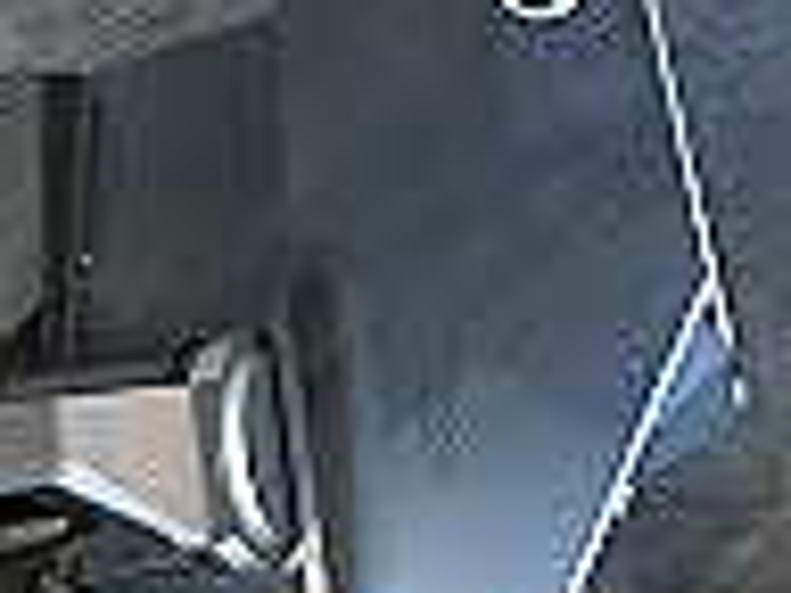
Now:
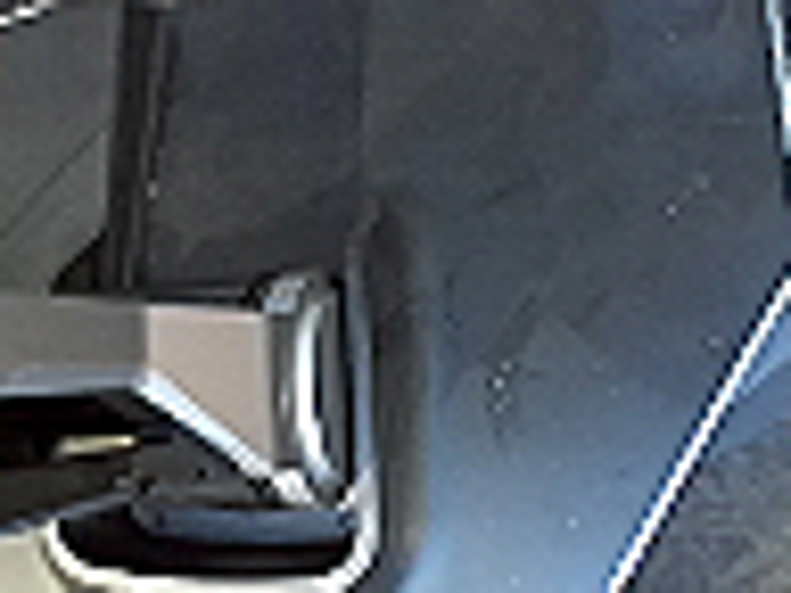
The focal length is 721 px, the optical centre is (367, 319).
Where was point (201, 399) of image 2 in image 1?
[126, 482]
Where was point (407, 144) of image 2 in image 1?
[326, 197]
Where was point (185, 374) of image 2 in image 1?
[106, 460]
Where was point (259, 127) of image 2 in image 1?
[185, 189]
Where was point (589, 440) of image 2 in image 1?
[524, 474]
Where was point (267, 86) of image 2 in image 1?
[190, 147]
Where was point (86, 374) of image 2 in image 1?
out of view
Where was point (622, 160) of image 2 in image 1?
[530, 197]
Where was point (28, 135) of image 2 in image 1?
out of view
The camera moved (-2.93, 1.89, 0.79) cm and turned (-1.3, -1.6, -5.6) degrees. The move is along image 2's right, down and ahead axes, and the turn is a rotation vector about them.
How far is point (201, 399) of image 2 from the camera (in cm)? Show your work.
In image 1: (126, 482)
Lens distortion: small
With the camera's turn undone = (126, 482) rotated by (1.3, 1.6, 5.6) degrees = (135, 441)
Shift in x = 135 - 201 = -66 px
Pixels from centre = 135 - 367 = -232 px
Depth = (focal length * move right - pixels from centre * move ahead) / shift = (721 * (-2.93) - (-232) * 0.79) / (-66) = (-2112.53 - (-183.28)) / (-66) = -1929.25 / (-66) = 29.2 cm
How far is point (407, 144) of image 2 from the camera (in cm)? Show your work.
In image 1: (326, 197)
Lens distortion: small
With the camera's turn undone = (326, 197) rotated by (1.3, 1.6, 5.6) degrees = (359, 178)
Shift in x = 359 - 407 = -48 px
Pixels from centre = 359 - 367 = -8 px
Depth = (focal length * move right - pixels from centre * move ahead) / shift = (721 * (-2.93) - (-8) * 0.79) / (-48) = (-2112.53 - (-6.32)) / (-48) = -2106.21 / (-48) = 43.9 cm
